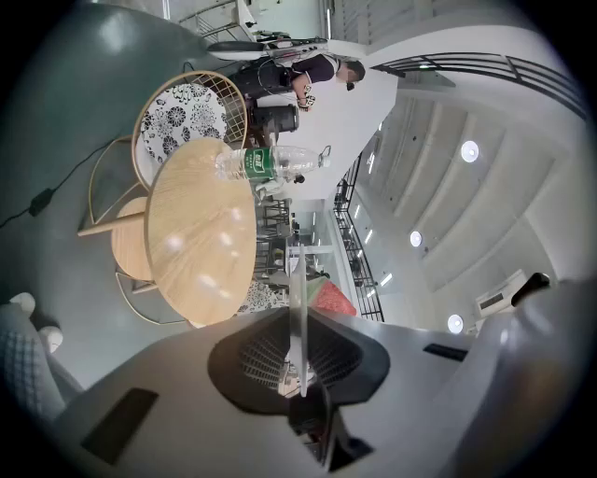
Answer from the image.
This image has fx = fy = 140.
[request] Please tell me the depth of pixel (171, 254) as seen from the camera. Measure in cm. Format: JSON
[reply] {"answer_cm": 21}
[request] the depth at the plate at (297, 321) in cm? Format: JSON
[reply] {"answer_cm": 10}
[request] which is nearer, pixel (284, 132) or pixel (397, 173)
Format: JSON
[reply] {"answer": "pixel (284, 132)"}
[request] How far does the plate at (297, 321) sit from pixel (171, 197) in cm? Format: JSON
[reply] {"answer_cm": 29}
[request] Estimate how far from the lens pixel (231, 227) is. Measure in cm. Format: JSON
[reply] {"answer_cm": 46}
